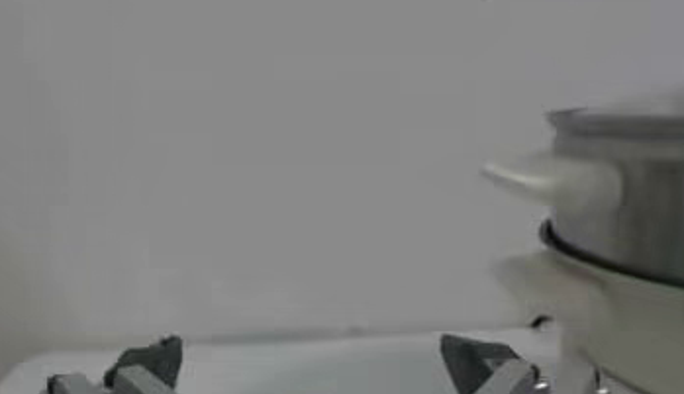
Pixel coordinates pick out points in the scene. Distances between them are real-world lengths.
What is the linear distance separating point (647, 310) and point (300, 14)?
1.376 ft

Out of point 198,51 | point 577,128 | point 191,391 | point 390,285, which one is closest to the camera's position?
point 577,128

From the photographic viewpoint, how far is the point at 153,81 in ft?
1.999

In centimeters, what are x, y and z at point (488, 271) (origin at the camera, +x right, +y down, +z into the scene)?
(14.6, 7.5, 66.5)

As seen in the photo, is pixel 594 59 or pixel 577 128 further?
pixel 594 59

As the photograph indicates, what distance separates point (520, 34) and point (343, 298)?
12.17 inches

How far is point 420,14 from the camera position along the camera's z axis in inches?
24.45

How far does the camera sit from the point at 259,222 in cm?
63.9

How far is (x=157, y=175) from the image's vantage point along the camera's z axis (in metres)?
0.623

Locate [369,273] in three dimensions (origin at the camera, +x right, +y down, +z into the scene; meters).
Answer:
(0.026, 0.077, 0.656)

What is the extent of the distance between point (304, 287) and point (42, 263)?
0.267 meters

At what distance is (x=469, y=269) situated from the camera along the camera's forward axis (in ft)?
2.178

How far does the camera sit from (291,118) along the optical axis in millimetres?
626

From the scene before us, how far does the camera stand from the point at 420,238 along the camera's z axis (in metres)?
0.655

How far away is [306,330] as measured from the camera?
2.159 ft

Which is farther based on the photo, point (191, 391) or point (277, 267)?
point (277, 267)

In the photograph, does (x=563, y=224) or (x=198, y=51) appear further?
(x=198, y=51)

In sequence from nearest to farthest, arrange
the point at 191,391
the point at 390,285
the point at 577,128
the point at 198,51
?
the point at 577,128 → the point at 191,391 → the point at 198,51 → the point at 390,285

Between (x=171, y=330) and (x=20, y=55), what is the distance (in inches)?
12.18

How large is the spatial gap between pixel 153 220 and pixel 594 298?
0.433 meters

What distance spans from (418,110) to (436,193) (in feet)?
0.272

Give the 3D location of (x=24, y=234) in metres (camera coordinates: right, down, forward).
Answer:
(-0.320, 0.038, 0.620)

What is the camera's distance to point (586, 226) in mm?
343
